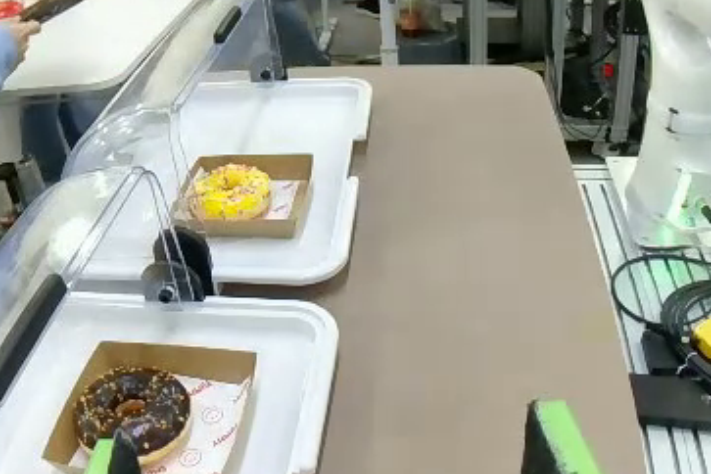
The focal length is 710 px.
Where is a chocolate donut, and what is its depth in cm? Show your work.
Position in the image: (143, 402)
Edges: (75, 415), (189, 415)
Size in pixels = 189 − 75 = 114 px
True size ≈ 8.9 cm
Depth = focal length × true size ÷ size in pixels = 710 × 8.9 ÷ 114 = 55.4 cm
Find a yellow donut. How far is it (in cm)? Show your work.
Position in the image: (236, 192)
Edges: (194, 192), (271, 192)
Size in pixels = 271 − 194 = 77 px
True size ≈ 8.4 cm
Depth = focal length × true size ÷ size in pixels = 710 × 8.4 ÷ 77 = 77.5 cm
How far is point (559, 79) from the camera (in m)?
2.367
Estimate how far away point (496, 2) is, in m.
3.198
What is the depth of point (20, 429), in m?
0.561
